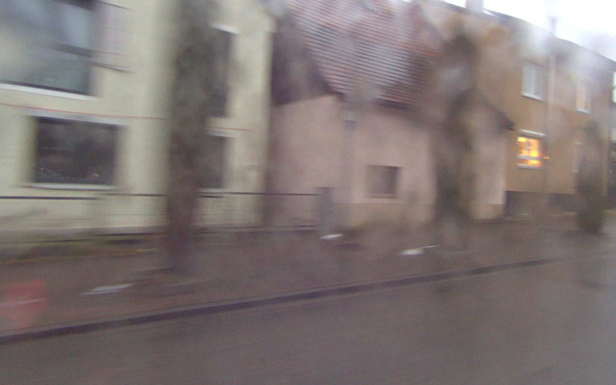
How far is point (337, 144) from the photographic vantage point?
1059 centimetres

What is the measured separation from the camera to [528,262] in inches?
303

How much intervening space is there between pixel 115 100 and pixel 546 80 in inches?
591

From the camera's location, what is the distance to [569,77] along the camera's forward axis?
16.7 m

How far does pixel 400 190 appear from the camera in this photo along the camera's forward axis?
39.3 ft

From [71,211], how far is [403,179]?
27.5ft

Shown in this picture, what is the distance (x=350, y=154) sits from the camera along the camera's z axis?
35.8 ft

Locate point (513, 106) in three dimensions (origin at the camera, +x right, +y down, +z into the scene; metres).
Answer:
(7.29, -2.94, 14.63)

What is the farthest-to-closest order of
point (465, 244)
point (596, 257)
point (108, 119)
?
point (596, 257)
point (108, 119)
point (465, 244)

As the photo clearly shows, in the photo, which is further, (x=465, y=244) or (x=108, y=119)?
(x=108, y=119)

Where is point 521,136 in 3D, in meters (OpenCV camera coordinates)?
(7.87, -1.99, 15.21)

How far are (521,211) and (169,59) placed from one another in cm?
1419

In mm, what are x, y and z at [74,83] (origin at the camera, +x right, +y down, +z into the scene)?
(-4950, -2219, 8870)

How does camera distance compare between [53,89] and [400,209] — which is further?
[400,209]

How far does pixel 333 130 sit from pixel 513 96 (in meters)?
7.94

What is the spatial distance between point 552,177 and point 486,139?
4603 mm

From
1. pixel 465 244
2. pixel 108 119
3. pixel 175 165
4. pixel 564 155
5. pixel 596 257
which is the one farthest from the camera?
pixel 564 155

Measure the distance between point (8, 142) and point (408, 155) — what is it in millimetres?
9552

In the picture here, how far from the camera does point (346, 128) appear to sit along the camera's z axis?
995 cm

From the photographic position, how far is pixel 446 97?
7.42 metres

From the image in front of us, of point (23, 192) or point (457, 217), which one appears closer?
point (457, 217)

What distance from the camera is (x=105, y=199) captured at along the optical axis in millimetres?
9311

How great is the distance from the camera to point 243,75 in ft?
36.6
